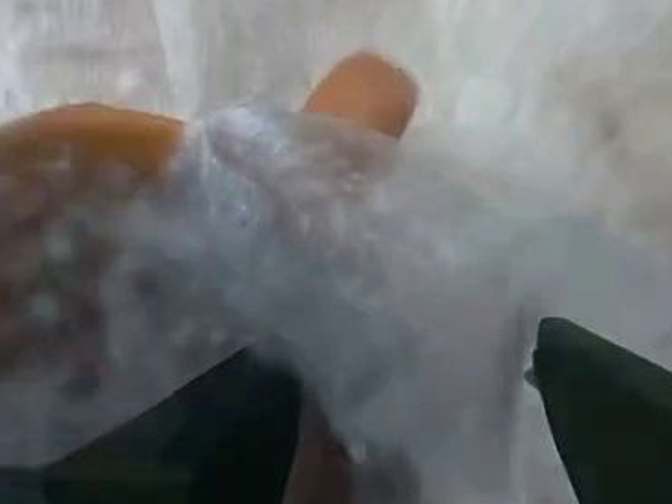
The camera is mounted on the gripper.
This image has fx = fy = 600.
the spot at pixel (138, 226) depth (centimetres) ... 10
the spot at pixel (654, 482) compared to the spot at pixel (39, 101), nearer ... spot at pixel (654, 482)
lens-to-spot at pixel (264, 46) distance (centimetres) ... 18
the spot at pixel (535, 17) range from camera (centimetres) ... 17
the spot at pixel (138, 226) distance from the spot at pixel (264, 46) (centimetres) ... 10
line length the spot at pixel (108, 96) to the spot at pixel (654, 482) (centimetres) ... 18
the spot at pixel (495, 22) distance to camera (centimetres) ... 17
